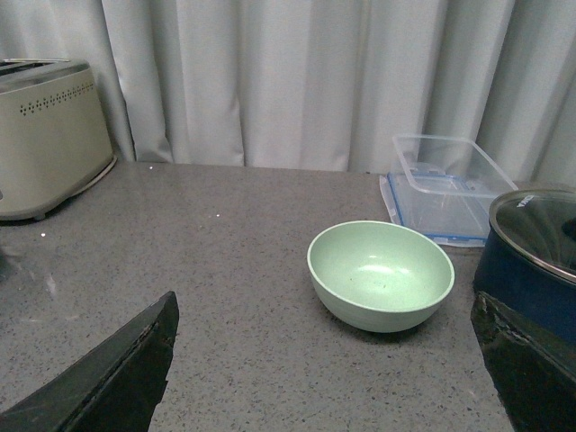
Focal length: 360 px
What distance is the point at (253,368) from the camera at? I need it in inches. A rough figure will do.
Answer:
12in
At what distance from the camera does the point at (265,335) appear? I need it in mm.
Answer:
333mm
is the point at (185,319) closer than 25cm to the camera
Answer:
no
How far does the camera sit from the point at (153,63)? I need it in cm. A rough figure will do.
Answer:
59cm
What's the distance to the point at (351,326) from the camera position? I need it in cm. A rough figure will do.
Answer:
34cm
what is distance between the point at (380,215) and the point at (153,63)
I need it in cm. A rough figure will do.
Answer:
45cm
